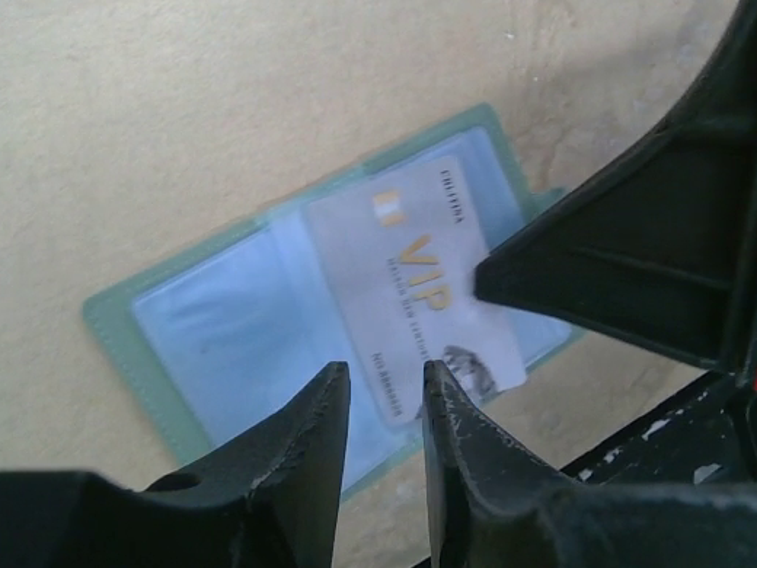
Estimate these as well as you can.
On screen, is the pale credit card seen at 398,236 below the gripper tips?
No.
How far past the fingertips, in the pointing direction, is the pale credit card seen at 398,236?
The axial distance from the jaws to the pale credit card seen at 398,236 is 70 mm.
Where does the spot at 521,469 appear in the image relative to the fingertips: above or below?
In the image, the spot at 521,469 is below the fingertips.
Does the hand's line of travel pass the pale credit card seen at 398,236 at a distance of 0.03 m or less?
yes
